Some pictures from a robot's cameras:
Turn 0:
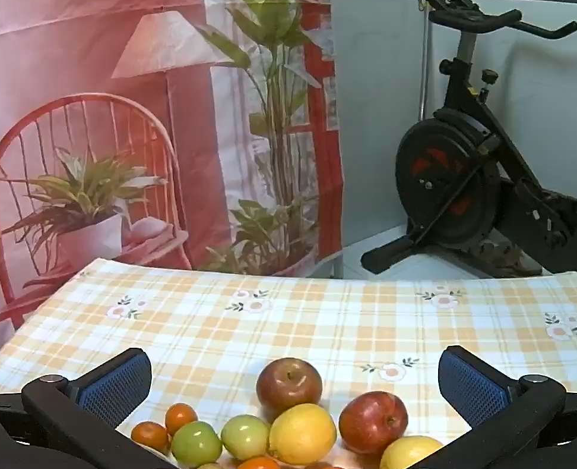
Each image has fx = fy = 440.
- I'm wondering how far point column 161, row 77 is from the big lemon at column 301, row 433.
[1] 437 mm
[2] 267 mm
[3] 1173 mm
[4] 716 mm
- 4
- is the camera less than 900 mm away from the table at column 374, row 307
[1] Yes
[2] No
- 1
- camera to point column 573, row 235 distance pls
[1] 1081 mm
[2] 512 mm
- 1
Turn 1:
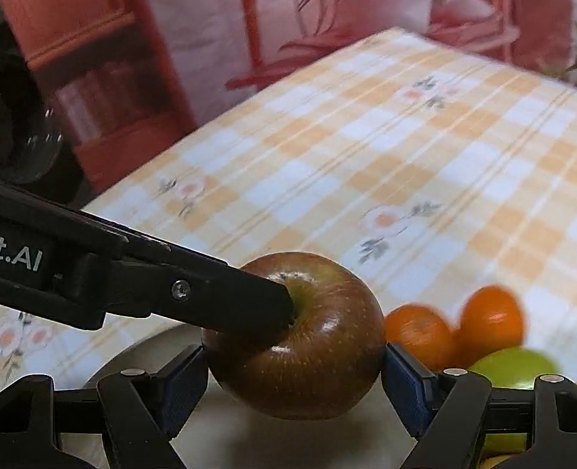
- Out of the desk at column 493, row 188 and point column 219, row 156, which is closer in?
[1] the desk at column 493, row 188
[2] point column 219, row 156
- 1
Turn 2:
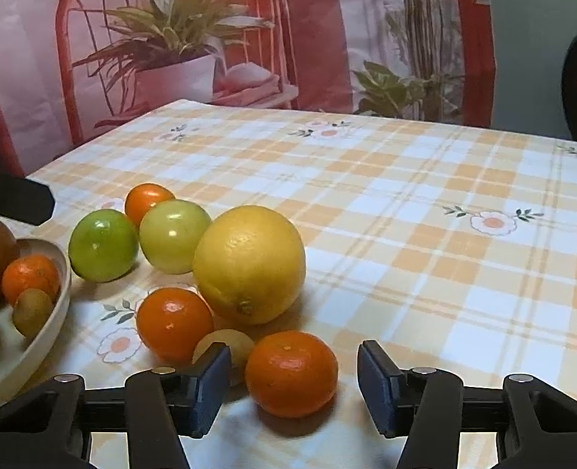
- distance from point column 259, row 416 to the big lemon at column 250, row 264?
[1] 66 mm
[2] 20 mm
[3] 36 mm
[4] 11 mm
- 1
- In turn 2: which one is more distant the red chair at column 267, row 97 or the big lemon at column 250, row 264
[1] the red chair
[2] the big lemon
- 1
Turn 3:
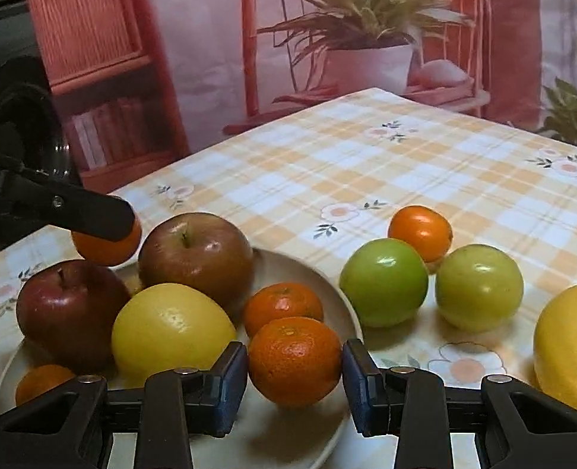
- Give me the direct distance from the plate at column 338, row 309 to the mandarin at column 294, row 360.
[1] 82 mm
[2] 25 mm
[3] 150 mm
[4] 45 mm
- 1
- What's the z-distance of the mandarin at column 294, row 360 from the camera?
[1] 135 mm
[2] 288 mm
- 1
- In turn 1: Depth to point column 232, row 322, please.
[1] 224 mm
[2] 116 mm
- 2
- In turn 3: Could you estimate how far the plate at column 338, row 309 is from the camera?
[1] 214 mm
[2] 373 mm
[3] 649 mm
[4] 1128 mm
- 1
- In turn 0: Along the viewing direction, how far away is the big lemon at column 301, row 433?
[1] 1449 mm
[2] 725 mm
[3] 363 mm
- 3
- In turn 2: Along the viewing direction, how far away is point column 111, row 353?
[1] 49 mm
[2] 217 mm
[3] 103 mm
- 2
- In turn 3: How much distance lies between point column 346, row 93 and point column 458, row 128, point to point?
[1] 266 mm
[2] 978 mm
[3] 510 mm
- 1
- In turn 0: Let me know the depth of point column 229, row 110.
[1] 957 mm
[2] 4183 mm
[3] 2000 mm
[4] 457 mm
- 1
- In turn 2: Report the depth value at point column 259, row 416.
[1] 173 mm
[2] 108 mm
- 1
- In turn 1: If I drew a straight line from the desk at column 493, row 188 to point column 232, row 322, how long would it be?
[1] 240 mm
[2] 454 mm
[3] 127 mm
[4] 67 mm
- 1
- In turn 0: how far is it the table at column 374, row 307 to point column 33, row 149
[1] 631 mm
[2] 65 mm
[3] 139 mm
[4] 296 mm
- 1
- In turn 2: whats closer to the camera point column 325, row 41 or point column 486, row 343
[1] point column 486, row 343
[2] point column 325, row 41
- 1
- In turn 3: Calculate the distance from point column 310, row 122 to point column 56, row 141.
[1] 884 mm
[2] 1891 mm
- 1
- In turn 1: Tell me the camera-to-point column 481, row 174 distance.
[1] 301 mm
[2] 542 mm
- 1
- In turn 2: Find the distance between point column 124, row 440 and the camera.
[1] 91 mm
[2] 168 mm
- 2
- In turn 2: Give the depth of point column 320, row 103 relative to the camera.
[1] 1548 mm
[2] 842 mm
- 2
